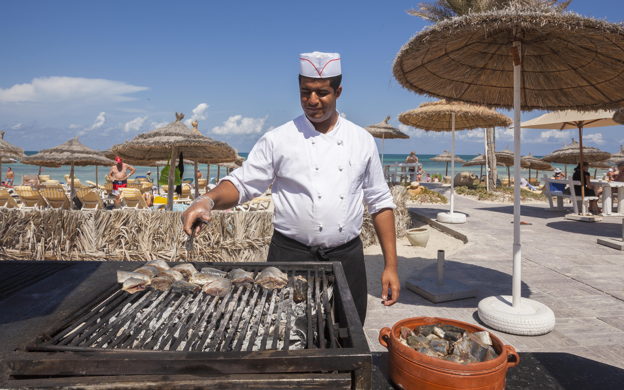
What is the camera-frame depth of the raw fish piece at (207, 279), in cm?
168.1
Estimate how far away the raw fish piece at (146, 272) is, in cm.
171.4
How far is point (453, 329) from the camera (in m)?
1.821
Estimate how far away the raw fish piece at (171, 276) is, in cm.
171.6
